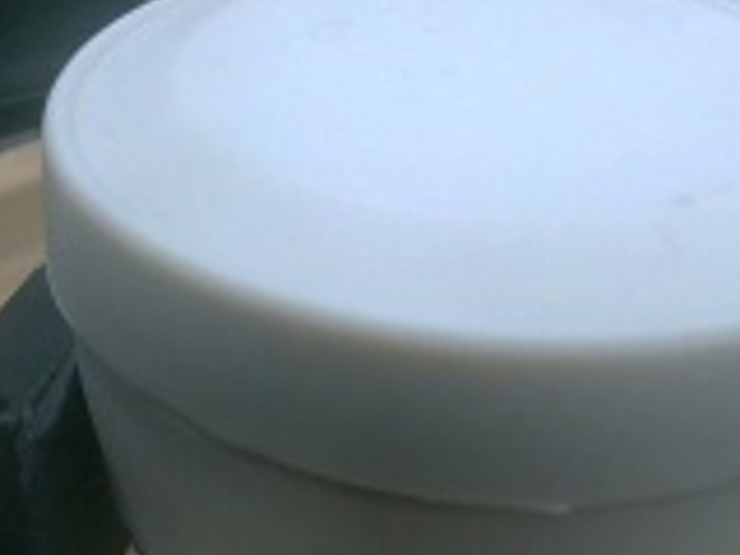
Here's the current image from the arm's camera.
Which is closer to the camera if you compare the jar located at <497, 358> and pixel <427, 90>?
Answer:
the jar located at <497, 358>
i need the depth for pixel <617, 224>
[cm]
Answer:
approximately 6.3 cm
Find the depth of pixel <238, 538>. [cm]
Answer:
approximately 6.6 cm
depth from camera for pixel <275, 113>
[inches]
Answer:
approximately 2.9 in
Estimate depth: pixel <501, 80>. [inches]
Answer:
approximately 3.0 in
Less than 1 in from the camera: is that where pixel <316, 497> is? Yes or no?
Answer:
no
